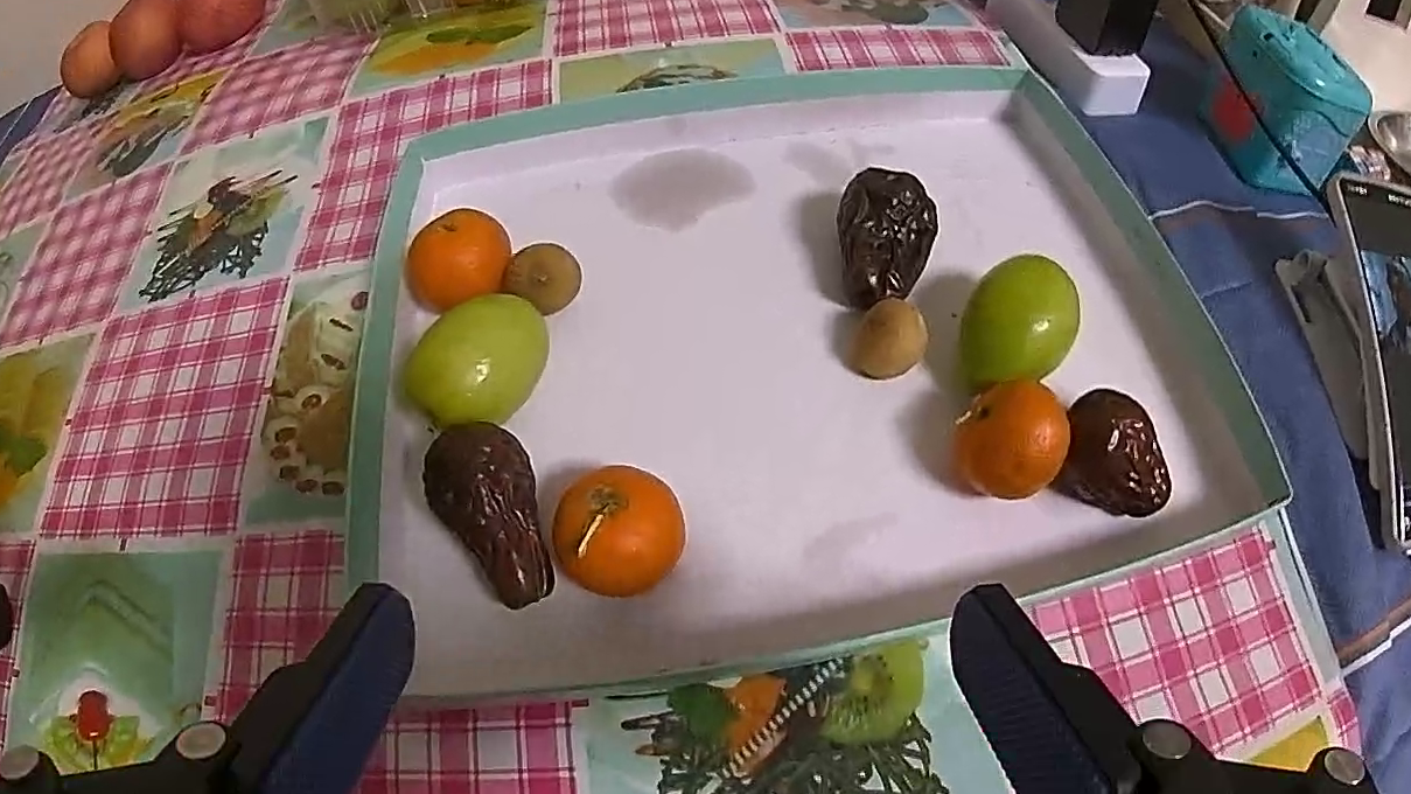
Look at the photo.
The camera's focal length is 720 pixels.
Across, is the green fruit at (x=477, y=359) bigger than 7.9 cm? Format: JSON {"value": false}
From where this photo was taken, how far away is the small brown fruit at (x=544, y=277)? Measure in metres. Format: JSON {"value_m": 0.24}
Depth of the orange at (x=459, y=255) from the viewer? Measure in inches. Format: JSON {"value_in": 9}
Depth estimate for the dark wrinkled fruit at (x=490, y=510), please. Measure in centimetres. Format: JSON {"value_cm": 19}
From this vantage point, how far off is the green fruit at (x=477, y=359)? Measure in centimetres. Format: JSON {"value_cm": 20}
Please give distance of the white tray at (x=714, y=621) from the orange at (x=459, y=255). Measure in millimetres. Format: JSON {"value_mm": 147}
